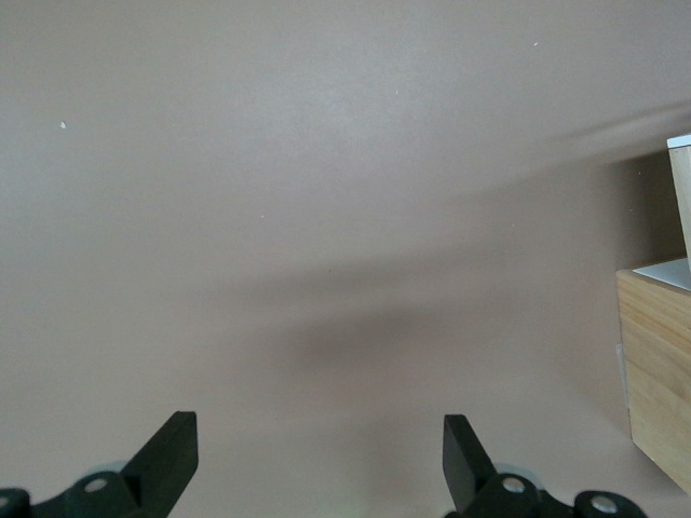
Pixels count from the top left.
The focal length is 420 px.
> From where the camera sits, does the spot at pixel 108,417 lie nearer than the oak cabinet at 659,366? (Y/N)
N
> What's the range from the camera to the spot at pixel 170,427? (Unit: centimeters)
Looks like 13.6 centimetres.
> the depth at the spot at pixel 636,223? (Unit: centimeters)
I'd say 51.9 centimetres.
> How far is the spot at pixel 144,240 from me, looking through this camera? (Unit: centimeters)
About 52.4 centimetres.
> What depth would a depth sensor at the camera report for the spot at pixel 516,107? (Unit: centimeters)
Roughly 48.9 centimetres.
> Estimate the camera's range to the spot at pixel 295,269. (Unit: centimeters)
53.2 centimetres from the camera.
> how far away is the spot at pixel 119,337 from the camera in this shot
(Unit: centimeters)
I'd say 55.2 centimetres.
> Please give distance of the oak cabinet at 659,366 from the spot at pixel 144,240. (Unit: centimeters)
They're about 64.5 centimetres apart.
